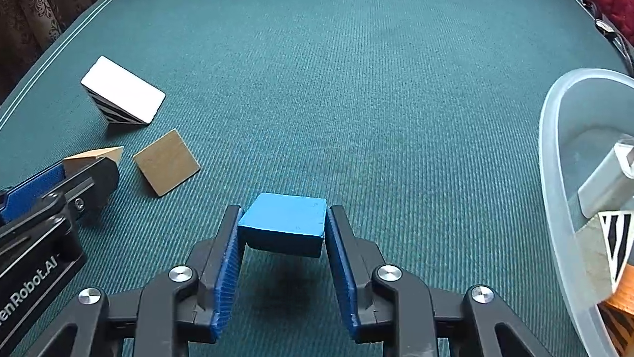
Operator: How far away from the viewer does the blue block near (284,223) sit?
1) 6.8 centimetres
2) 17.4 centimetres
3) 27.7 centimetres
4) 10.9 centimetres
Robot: 4
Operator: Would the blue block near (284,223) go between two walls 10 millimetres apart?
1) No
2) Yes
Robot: 1
